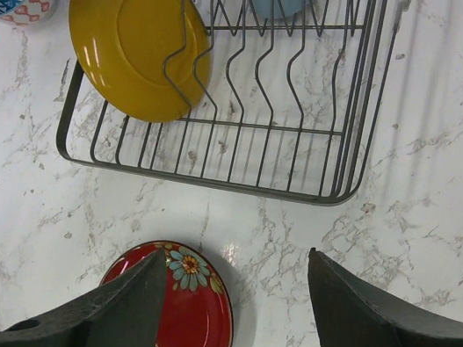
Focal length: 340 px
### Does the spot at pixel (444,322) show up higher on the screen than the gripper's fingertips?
no

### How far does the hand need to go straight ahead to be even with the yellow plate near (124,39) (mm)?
228 mm

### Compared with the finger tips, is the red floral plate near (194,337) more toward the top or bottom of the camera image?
bottom

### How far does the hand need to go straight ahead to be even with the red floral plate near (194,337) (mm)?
40 mm

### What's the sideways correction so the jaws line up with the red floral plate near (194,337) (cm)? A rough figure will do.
left by 4 cm

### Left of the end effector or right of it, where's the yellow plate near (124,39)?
left

